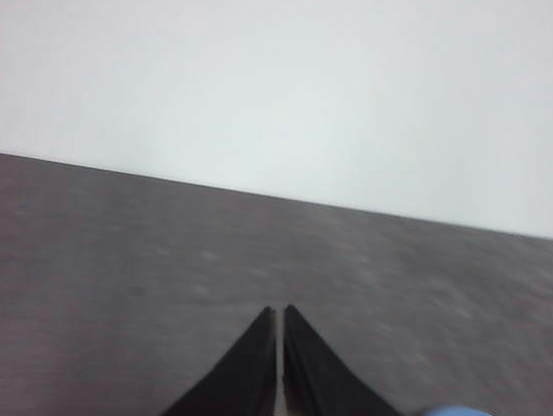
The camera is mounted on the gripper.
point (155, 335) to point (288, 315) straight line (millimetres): 408
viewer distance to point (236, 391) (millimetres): 81
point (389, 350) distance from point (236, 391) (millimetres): 559
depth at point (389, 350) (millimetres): 595
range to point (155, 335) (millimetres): 501
